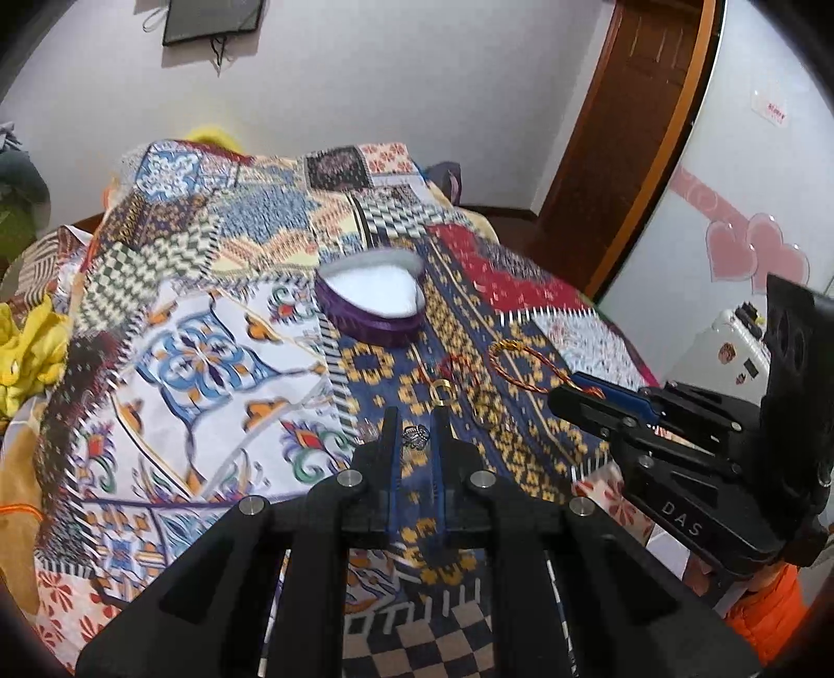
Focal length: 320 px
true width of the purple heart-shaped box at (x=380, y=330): 8.9 cm
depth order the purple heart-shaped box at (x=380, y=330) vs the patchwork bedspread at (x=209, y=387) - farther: The purple heart-shaped box
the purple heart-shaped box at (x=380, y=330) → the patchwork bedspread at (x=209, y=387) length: 12.8 cm
